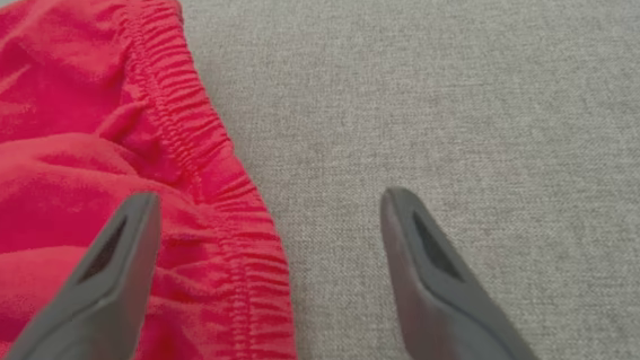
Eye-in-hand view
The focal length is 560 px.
distance from camera to the point at (518,150) (metres) ... 0.184
closest to lens, the point at (79,31) or the point at (312,50) ... point at (79,31)
spatial distance the point at (408,2) to the point at (518,150) (metres) ... 0.108
the point at (499,263) camera depth (metres) ... 0.156
the point at (408,2) depth value (metres) ... 0.260
the point at (415,181) distance from lens (metres) ... 0.180
